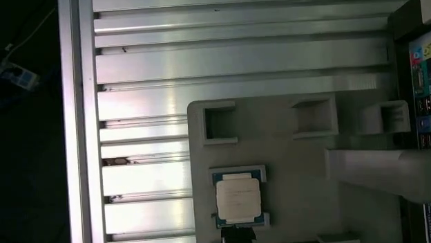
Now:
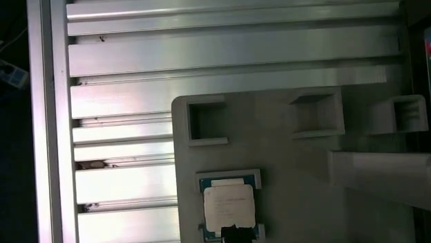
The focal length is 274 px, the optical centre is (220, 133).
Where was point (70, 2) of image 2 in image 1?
[97, 17]
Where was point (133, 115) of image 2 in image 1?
[152, 117]
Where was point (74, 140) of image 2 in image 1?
[101, 139]
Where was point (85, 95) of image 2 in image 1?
[110, 100]
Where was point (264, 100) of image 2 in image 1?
[268, 104]
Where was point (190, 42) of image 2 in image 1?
[203, 53]
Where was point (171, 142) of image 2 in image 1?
[186, 141]
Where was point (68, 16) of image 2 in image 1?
[95, 30]
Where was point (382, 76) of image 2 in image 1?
[372, 83]
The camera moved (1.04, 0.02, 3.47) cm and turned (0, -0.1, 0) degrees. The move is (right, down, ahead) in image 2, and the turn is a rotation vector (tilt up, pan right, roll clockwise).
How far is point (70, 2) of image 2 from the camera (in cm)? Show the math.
Match in image 1: (97, 17)
Lens distortion: small
Corrected for the turn = (97, 17) rotated by (0, 0.1, 0) degrees = (98, 17)
Parallax in x = 98 - 70 = 28 px
Pixels from centre = 98 - 220 = -122 px
Depth = (focal length * move right - pixels from centre * move ahead) / parallax = (274 * 1.04 - (-122) * 3.47) / 28 = (284.96 - (-423.34)) / 28 = 708.3 / 28 = 25.3 cm
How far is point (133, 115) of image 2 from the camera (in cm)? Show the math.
Match in image 1: (152, 117)
Lens distortion: small
Corrected for the turn = (152, 117) rotated by (0, 0.1, 0) degrees = (153, 117)
Parallax in x = 153 - 133 = 20 px
Pixels from centre = 153 - 220 = -67 px
Depth = (focal length * move right - pixels from centre * move ahead) / parallax = (274 * 1.04 - (-67) * 3.47) / 20 = (284.96 - (-232.49)) / 20 = 517.45 / 20 = 25.9 cm
